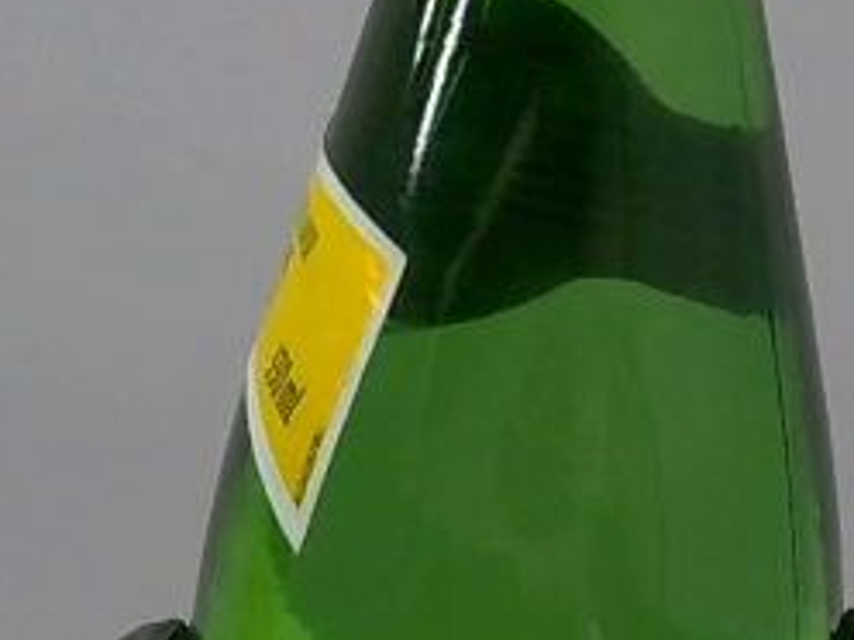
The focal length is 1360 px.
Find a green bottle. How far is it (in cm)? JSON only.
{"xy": [521, 572], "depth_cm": 11.1}
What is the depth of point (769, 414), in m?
0.120
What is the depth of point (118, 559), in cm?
48.2
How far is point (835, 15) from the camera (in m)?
0.428
